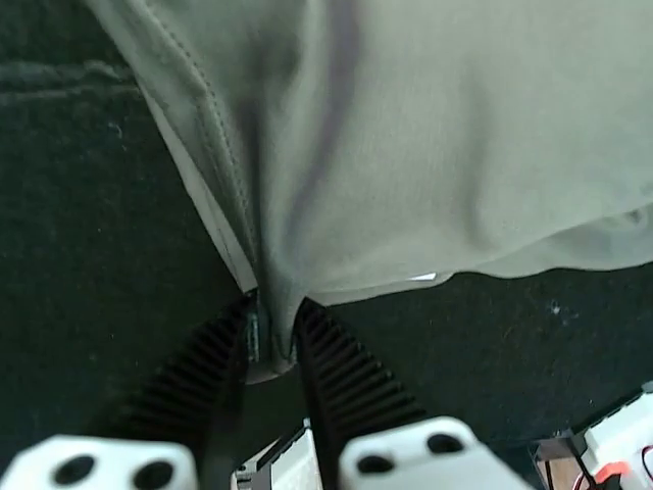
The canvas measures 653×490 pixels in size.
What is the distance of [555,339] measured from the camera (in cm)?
23.0

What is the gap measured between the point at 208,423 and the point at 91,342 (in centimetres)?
14.0

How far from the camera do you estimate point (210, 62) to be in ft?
0.376

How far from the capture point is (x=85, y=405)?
0.757ft

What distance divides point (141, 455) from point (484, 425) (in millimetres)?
253

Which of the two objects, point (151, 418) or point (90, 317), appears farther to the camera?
point (90, 317)

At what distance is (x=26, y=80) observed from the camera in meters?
0.135

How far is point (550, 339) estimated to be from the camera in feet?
0.753

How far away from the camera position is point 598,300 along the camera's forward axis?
0.702 ft

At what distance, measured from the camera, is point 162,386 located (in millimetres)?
92

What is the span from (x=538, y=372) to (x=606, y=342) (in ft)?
0.119

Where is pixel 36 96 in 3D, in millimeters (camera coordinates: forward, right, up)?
(138, -83, 42)

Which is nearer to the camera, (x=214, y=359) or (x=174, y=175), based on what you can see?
(x=214, y=359)

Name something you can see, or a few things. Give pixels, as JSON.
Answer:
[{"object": "grey shirt", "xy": [428, 154]}]

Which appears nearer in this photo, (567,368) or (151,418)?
(151,418)

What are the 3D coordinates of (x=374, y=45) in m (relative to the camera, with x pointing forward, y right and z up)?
(0.115, 0.015, 0.048)

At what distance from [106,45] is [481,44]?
102 millimetres

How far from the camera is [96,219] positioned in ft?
0.538
